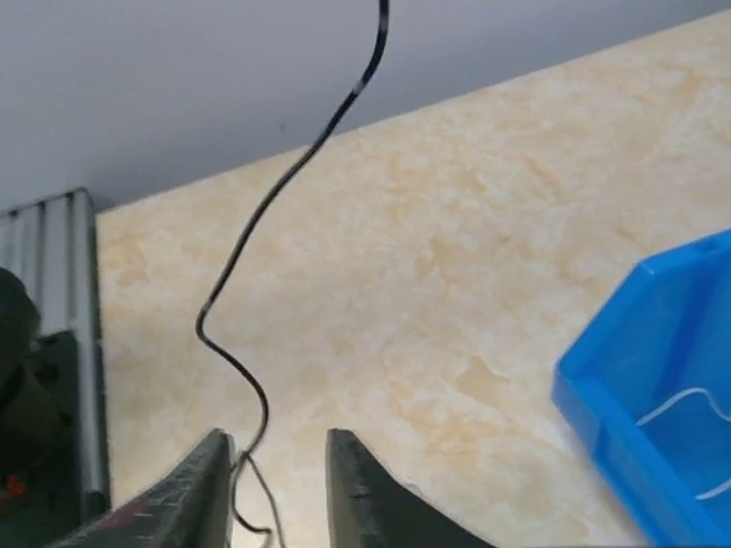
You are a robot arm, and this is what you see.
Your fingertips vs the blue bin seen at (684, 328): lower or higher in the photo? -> Lower.
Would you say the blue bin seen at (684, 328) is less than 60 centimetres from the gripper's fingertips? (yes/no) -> Yes.
